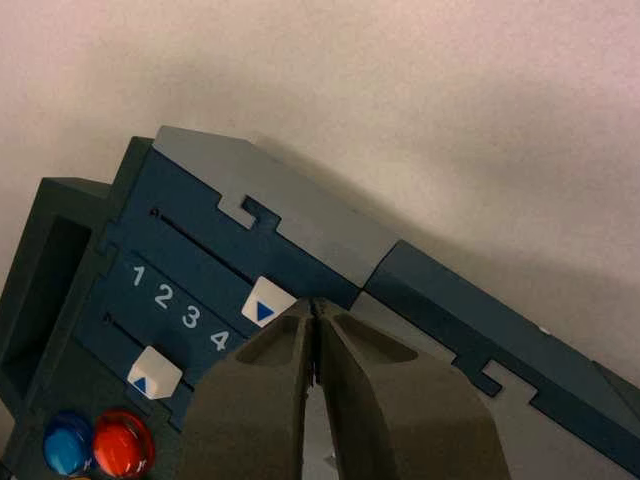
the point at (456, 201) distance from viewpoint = 0.22 meters
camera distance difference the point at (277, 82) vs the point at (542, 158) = 0.03 meters
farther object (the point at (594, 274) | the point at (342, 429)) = The point at (594, 274)
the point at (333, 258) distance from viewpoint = 0.15 meters
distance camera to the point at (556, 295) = 0.21 meters
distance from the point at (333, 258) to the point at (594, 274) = 0.13 meters
